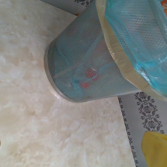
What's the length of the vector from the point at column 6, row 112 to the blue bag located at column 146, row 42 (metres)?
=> 0.278 m
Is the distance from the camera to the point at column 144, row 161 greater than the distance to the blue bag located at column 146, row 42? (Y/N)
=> Y
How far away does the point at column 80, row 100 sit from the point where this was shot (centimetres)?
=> 39.4 cm
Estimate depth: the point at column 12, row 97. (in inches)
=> 11.9 in
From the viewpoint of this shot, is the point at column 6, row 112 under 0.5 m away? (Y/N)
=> Y
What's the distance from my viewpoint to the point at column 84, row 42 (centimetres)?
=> 27.9 cm
